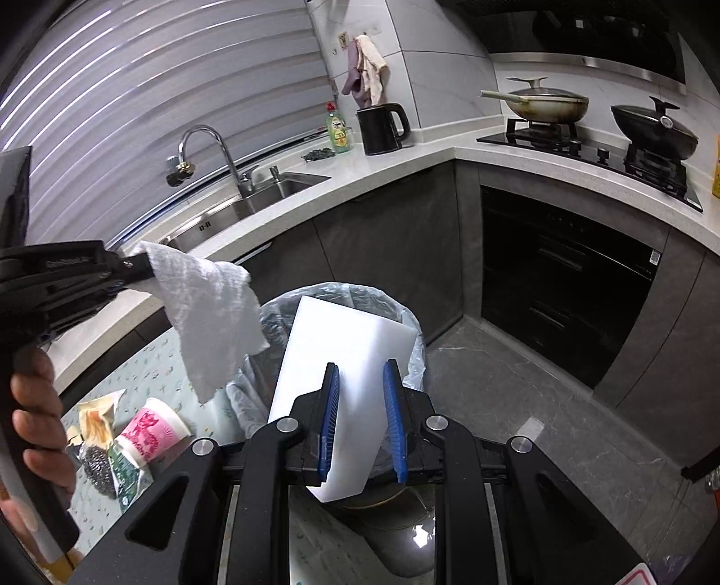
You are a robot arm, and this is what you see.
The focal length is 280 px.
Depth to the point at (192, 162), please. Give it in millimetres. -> 855 millimetres
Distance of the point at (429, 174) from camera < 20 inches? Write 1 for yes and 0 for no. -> 0
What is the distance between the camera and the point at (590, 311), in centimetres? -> 62.5 centimetres
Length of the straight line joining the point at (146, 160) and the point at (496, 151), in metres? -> 1.219 metres
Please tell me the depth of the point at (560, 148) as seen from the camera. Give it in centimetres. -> 57.3 centimetres
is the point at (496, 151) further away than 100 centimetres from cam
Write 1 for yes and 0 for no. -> 0
